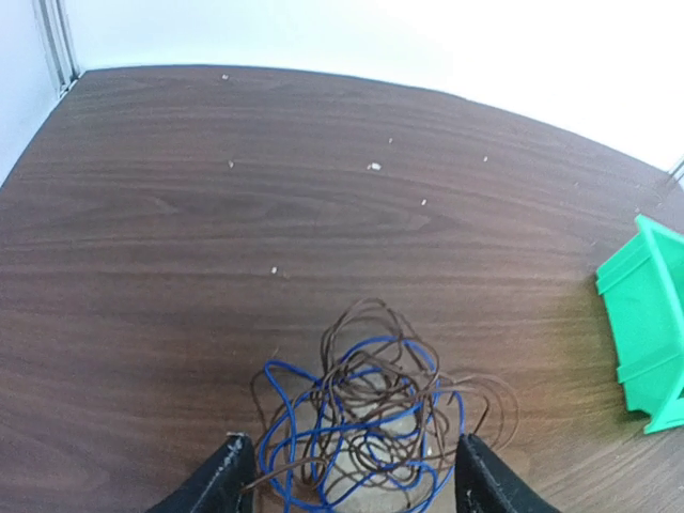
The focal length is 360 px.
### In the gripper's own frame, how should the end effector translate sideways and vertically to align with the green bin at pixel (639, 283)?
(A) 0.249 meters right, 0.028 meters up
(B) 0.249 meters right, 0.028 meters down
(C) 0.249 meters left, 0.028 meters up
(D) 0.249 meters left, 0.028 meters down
B

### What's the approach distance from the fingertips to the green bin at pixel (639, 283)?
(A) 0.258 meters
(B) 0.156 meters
B

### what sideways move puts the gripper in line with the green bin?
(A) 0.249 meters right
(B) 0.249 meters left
A

